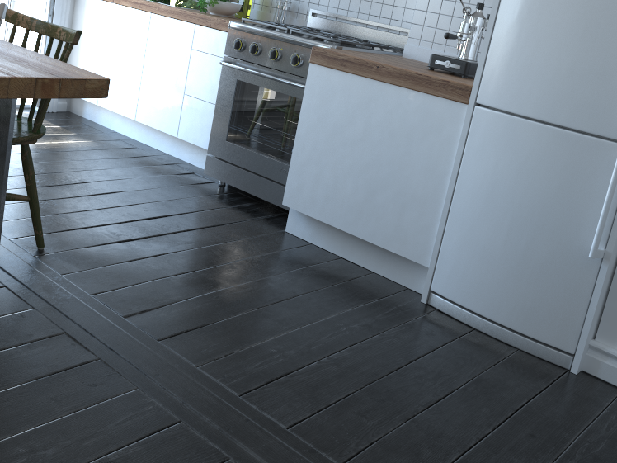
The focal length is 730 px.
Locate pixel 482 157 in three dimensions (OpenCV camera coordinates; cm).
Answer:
(64, -28, 270)

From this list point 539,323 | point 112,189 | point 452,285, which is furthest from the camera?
point 112,189

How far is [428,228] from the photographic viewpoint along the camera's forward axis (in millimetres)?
2900

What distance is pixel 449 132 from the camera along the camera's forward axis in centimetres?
279

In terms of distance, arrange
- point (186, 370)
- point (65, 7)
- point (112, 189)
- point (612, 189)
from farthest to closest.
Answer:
1. point (65, 7)
2. point (112, 189)
3. point (612, 189)
4. point (186, 370)

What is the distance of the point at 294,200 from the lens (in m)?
3.30

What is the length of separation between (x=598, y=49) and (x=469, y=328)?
1.11m

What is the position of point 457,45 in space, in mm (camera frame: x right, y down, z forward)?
(661, -820, 3163)

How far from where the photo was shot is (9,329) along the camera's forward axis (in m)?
2.12

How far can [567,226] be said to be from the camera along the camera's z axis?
2542mm

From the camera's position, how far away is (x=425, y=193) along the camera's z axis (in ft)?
9.47

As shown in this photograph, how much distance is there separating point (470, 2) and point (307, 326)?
1.81m

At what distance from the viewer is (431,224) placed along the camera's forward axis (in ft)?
9.47

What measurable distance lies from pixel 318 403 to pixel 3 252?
4.20ft

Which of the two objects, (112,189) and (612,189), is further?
(112,189)

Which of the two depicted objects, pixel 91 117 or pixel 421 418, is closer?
pixel 421 418

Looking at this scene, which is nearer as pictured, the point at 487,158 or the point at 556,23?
the point at 556,23

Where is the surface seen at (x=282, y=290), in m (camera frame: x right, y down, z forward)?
(-0.10, 0.22, 2.77)

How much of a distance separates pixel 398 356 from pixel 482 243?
57cm

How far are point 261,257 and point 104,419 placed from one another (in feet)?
4.36

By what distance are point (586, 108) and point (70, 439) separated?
187 centimetres

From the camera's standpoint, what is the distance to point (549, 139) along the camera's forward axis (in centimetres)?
252

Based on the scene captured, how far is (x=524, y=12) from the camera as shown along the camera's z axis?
2518 mm
